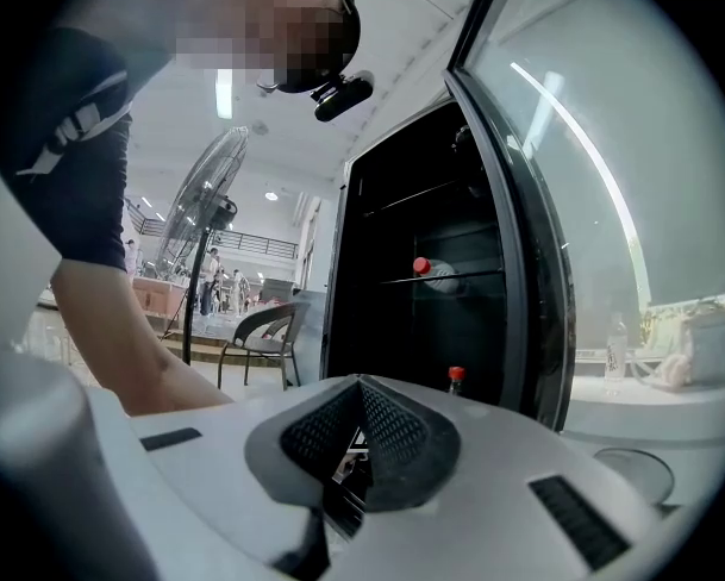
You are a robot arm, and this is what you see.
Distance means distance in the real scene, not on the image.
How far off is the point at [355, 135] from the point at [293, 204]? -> 362.3 cm
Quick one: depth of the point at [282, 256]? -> 541.2 cm
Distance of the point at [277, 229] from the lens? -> 510.6 cm
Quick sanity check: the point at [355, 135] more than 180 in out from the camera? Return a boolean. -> false
